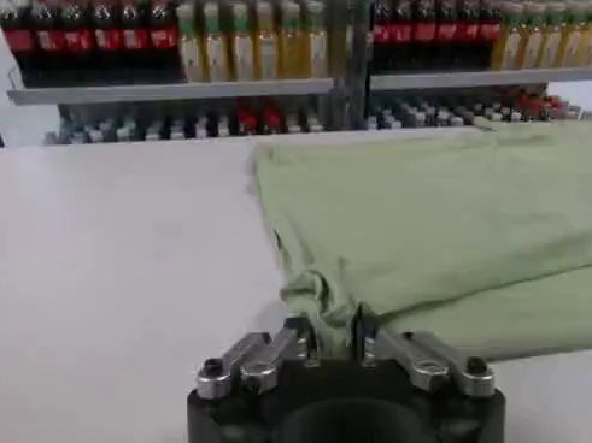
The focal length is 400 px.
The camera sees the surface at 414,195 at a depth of 37.9 cm.
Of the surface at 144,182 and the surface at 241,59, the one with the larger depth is the surface at 241,59.
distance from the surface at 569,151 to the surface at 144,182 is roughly 50.0 cm
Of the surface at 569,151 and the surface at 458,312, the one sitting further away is the surface at 569,151.
